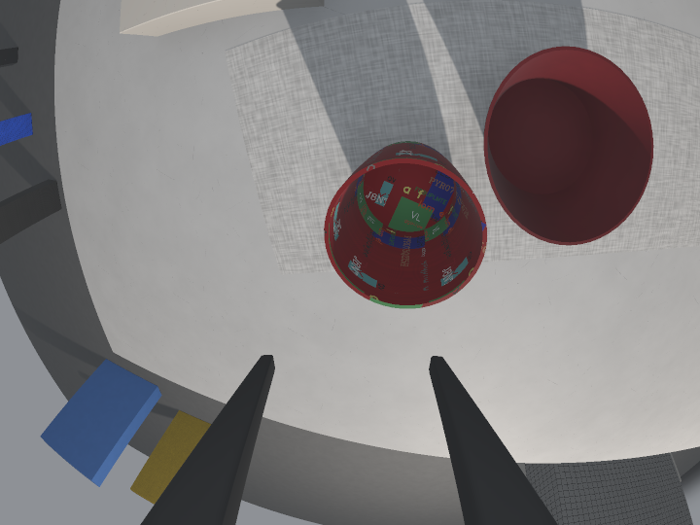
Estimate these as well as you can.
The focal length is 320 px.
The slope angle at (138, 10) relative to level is 0 deg.
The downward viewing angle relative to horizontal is 59 deg.
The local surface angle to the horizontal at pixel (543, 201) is 76 deg.
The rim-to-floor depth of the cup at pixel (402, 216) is 10.3cm.
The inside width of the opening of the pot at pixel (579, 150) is 12.6cm.
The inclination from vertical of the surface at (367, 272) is 1 deg.
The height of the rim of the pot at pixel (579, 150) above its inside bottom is 6.3cm.
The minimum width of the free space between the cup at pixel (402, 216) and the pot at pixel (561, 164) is 1.3cm.
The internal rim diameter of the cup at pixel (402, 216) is 8.3cm.
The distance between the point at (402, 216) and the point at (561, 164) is 14.6cm.
